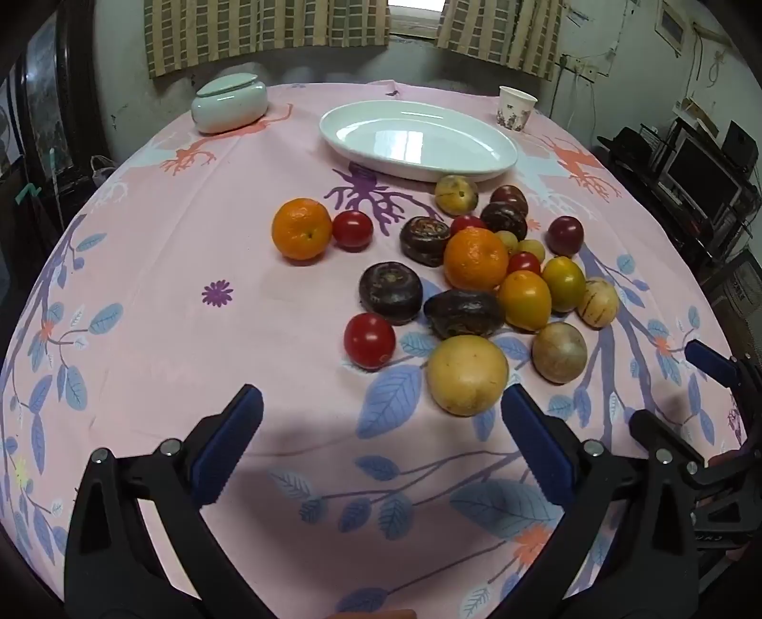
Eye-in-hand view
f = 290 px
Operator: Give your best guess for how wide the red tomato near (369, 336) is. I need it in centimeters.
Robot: 2.9 centimeters
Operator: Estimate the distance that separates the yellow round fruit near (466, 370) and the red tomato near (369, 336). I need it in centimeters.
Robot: 5.4 centimeters
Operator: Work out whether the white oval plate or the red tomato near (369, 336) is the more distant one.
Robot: The white oval plate
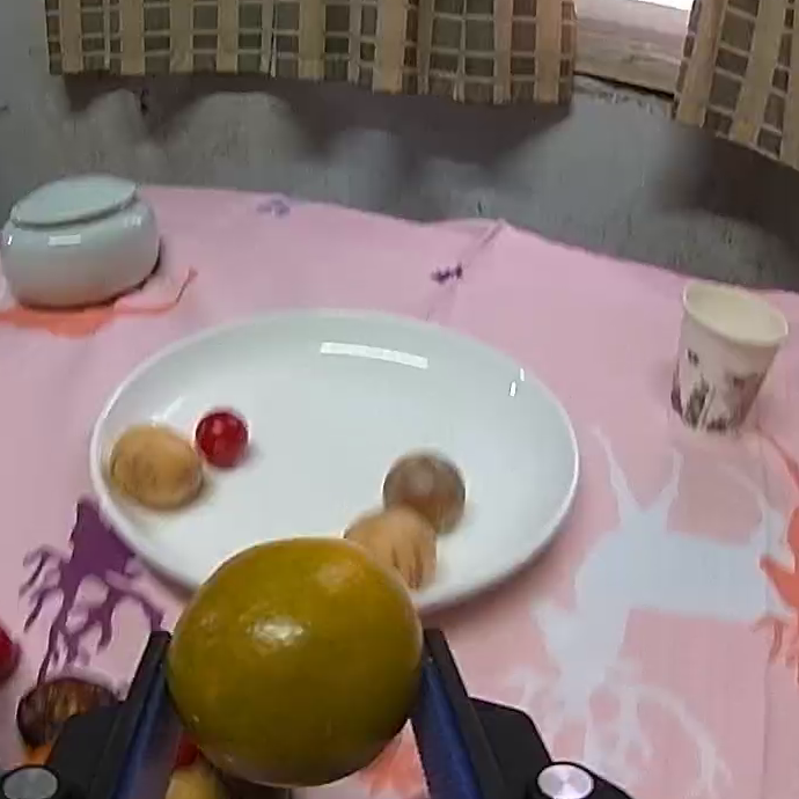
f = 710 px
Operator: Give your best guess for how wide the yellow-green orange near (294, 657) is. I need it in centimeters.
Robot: 3.7 centimeters
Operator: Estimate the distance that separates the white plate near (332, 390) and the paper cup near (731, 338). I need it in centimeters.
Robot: 24.6 centimeters
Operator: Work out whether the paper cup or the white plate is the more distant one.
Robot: The white plate
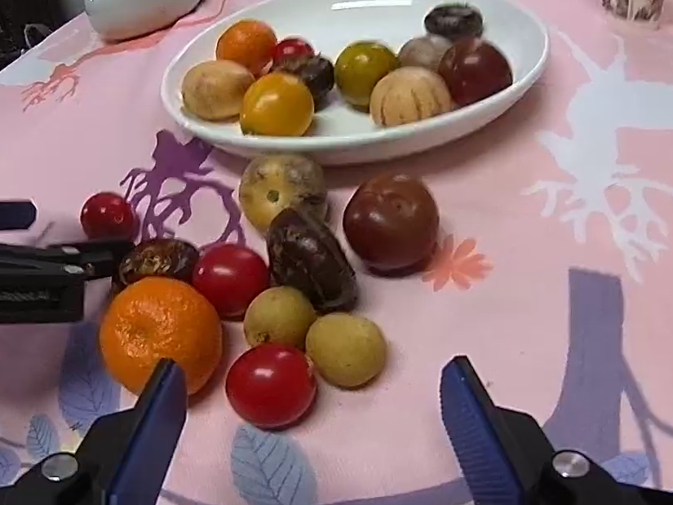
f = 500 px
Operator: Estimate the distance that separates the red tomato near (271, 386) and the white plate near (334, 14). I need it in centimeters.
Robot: 33.4 centimeters
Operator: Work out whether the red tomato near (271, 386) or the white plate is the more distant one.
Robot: The white plate
